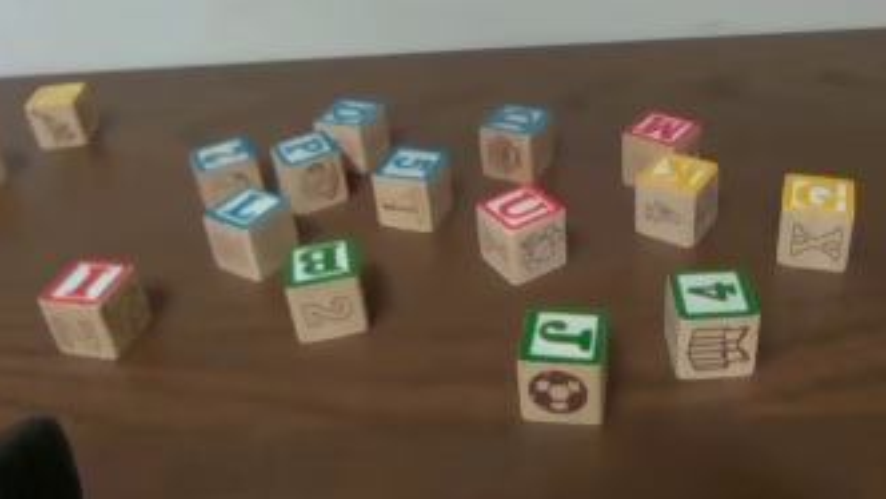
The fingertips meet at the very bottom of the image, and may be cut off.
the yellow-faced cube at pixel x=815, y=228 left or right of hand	Right
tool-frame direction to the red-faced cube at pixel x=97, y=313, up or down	Down
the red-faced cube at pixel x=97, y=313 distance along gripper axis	22.8 cm
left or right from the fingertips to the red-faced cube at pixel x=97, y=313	Left
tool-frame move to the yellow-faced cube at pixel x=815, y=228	Right by 13.7 cm, down by 10.7 cm and forward by 26.3 cm
